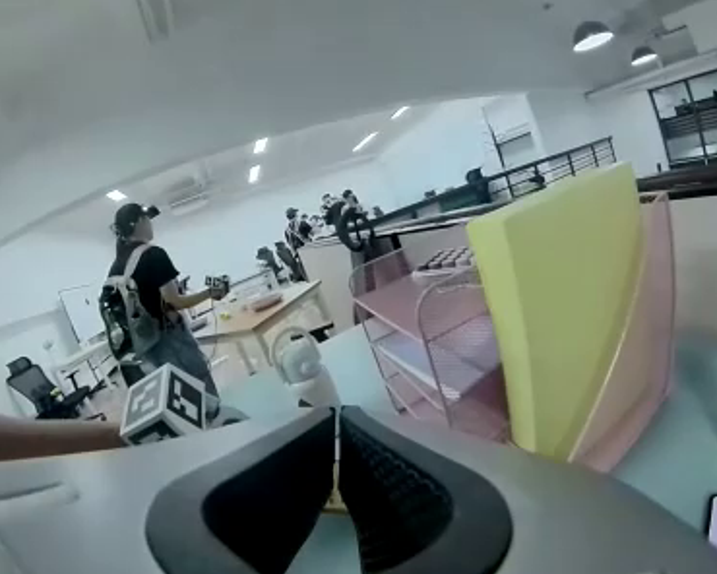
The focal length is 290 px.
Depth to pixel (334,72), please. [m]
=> 2.43 metres
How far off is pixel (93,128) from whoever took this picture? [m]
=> 1.74 metres
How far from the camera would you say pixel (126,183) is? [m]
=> 2.00 metres
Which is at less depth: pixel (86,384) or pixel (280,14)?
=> Pixel (280,14)
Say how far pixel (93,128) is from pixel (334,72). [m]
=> 2.29 metres
